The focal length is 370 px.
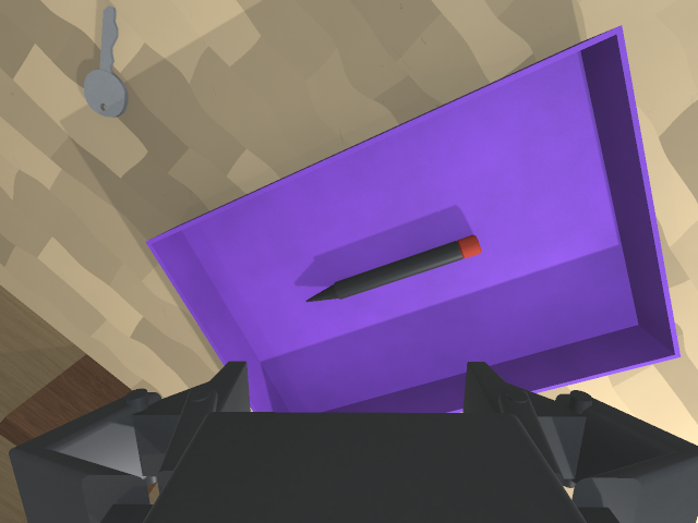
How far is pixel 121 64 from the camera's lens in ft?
0.679

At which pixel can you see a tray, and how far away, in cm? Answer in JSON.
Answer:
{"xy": [420, 193], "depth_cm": 21.2}

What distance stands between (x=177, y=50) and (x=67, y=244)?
15.3 centimetres

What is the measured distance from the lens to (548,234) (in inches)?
8.38

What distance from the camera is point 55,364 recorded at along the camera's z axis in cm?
150.8

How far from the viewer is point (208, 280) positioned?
9.62 inches

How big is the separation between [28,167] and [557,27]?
316 mm

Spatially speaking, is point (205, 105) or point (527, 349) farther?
point (527, 349)

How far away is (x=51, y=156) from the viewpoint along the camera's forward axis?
231 mm

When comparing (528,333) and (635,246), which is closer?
(635,246)

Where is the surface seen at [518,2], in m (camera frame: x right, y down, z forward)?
(0.082, -0.125, 0.178)

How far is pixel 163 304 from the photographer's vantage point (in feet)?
0.859

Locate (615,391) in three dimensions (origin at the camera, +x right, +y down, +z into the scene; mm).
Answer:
(181, 88, 249)

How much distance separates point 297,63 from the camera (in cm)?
19.7

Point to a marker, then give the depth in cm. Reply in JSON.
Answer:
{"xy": [401, 269], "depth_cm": 21.8}

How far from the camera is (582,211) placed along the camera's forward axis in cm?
20.6

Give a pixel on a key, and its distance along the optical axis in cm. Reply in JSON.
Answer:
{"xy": [104, 77], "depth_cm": 20.7}

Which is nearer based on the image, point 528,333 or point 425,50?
point 425,50

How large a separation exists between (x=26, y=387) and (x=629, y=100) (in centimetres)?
214.9

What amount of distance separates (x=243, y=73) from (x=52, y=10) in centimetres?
10.9
